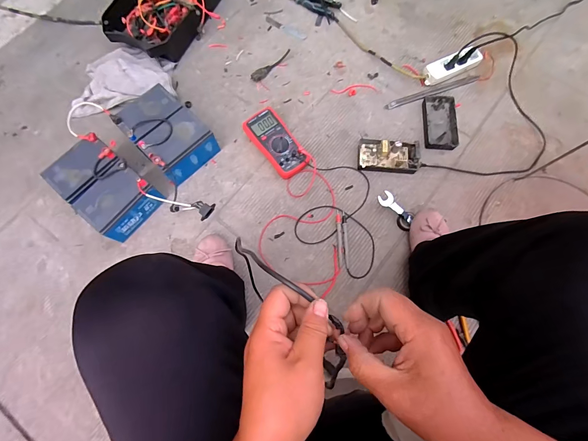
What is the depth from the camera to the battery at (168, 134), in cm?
76.6
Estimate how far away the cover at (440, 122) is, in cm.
80.8
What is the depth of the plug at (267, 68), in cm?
87.9
